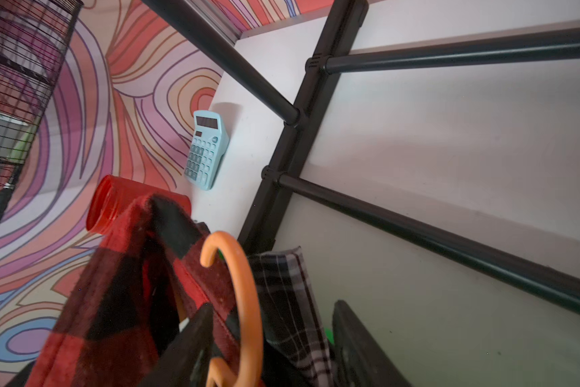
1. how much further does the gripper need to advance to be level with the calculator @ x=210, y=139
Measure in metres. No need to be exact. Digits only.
0.39
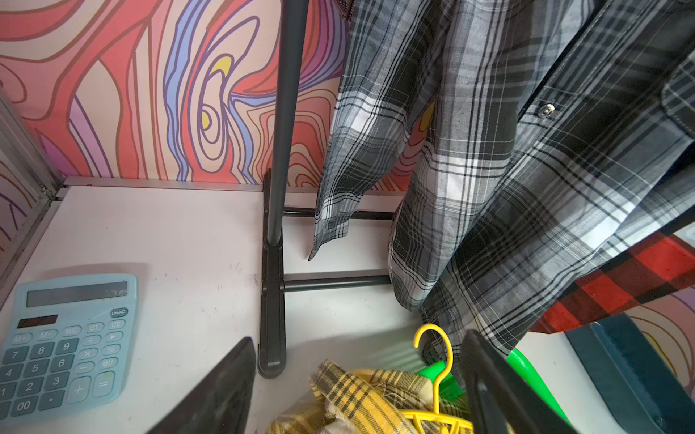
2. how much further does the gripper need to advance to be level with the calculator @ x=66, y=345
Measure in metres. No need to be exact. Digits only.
0.13
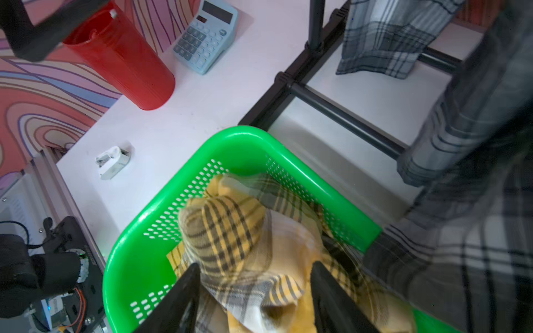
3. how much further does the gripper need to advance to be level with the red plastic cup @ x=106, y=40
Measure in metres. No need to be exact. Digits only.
0.27
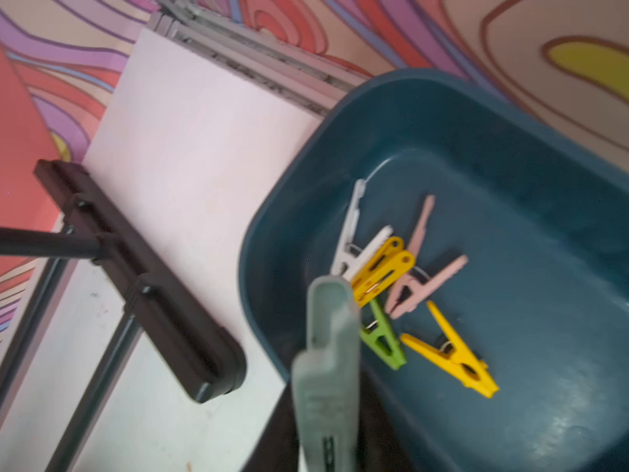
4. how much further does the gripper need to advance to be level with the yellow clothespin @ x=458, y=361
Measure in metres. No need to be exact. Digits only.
0.05
